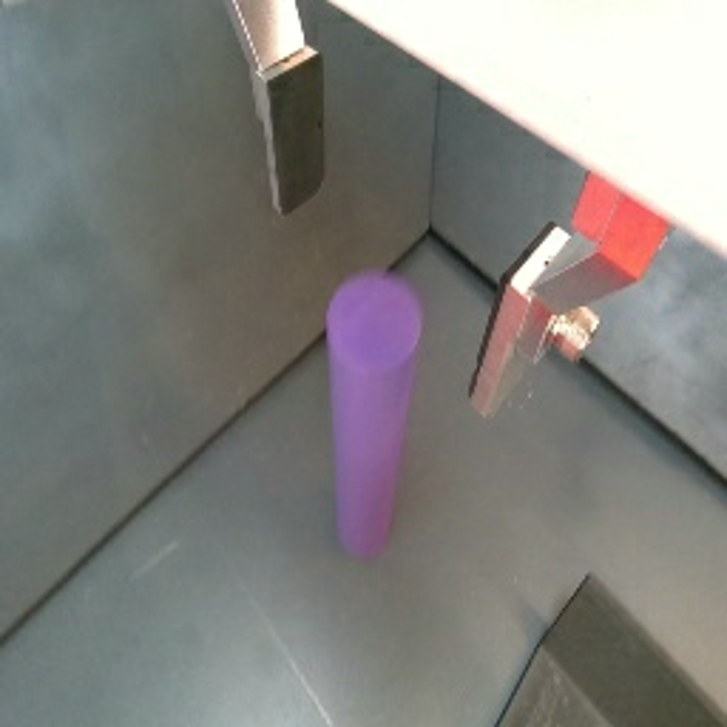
Prompt: How long would a straight line from point [379, 373] to point [381, 441] be?
1. 368 mm
2. 169 mm
3. 36 mm
4. 78 mm
Response: 3

Prompt: How long would a straight line from point [700, 589] to point [291, 393] be?
1. 269 mm
2. 181 mm
Response: 1

Prompt: How long would a straight line from point [492, 433] to point [651, 603] be?
1. 433 mm
2. 115 mm
3. 279 mm
4. 179 mm
Response: 2

Prompt: Tell me the distance from the viewpoint to point [379, 373].
1. 146 mm
2. 50 mm
3. 86 mm
Response: 1

